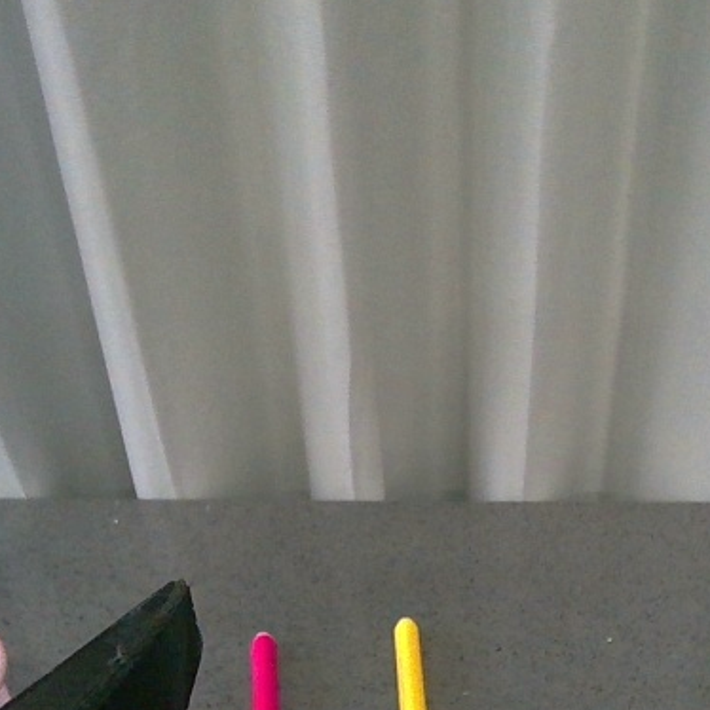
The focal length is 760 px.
Operator check: the pink pen at [266, 686] left or right of TCP?
Options: right | left
Answer: left
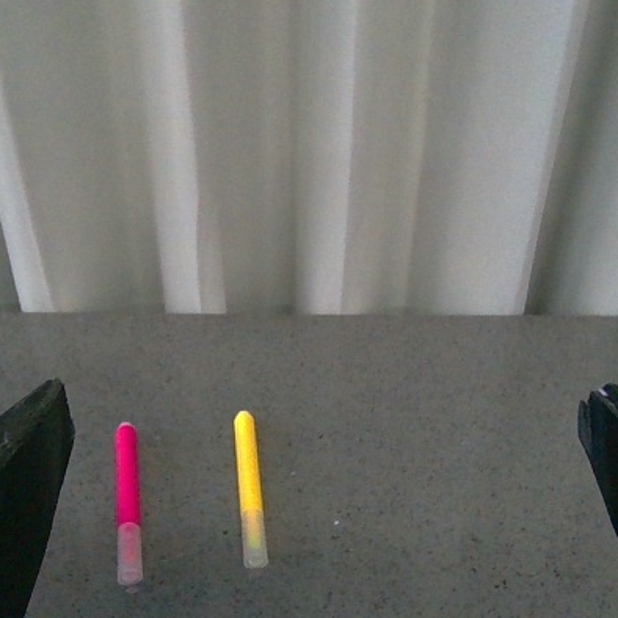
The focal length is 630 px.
Operator check: the pink pen at [127, 443] left or right of TCP?
Options: left | right
Answer: left
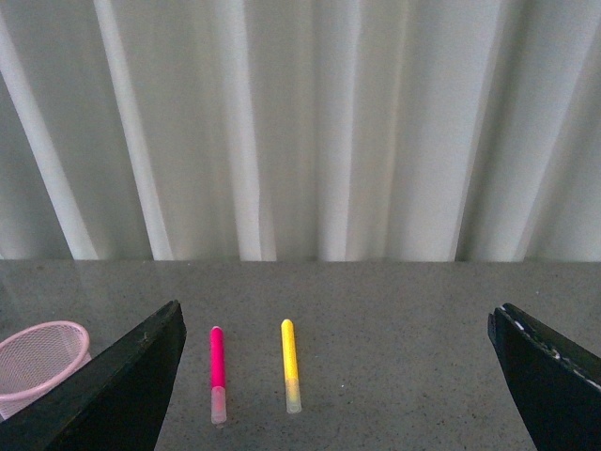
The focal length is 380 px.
Operator check: the pink pen at [218, 361] left or right of TCP?
Options: right | left
Answer: left
